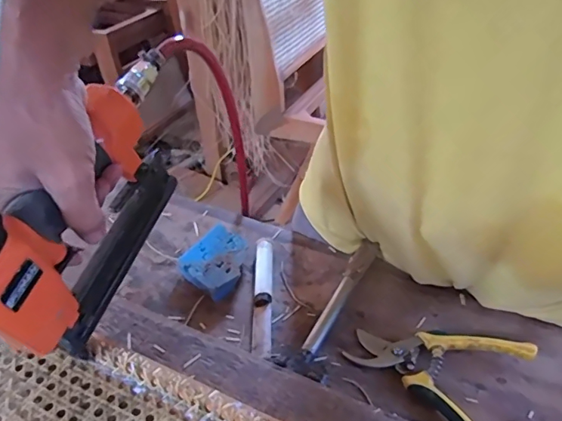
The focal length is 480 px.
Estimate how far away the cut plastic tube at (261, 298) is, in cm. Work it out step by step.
Endpoints: (264, 239), (261, 357)
Actual size ≈ 14.5 cm
Size in pixels = √((264 − 261)² + (357 − 239)²) = 118 px
Distance from the camera = focal length × actual size ÷ size in pixels = 480 × 14.5 ÷ 118 = 59.0 cm
